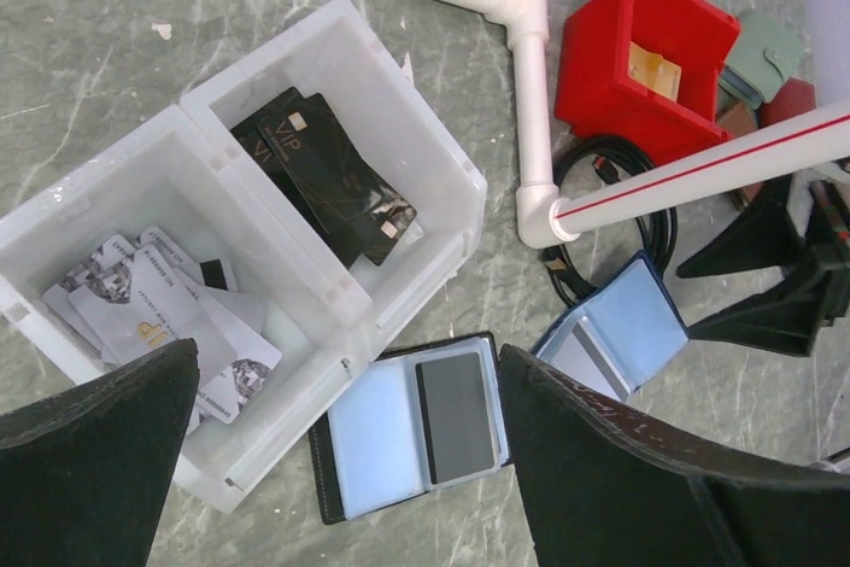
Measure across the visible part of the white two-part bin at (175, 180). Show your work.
Actual size ≈ 17.9 cm
Opposite edges: (142, 125), (374, 357)
Size in pixels = √((374 − 142)² + (357 − 125)²) = 328 px
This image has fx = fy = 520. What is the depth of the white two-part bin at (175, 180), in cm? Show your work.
Depth = focal length × actual size / size in pixels = 520 × 17.9 / 328 = 28.4 cm
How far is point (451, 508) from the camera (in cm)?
38.2
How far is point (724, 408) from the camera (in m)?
0.516
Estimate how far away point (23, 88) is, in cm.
29.7
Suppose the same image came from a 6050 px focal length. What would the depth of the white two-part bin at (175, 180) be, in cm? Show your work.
Depth = focal length × actual size / size in pixels = 6050 × 17.9 / 328 = 330.2 cm
